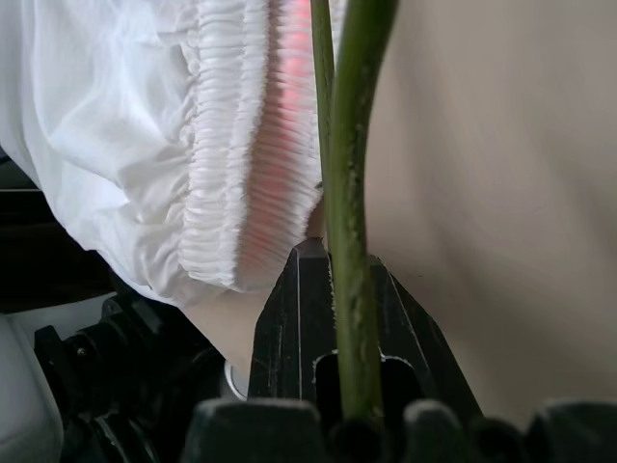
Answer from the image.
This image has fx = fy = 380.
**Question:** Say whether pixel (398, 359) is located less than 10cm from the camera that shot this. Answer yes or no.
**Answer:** yes

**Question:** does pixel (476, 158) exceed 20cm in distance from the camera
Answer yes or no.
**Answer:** no

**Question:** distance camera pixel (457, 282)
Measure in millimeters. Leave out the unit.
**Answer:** 99

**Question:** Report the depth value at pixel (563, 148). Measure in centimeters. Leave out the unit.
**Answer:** 8.3

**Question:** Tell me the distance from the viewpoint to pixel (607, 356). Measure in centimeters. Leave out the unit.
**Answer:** 8.3

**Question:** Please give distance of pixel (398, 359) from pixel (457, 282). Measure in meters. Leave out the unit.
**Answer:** 0.047

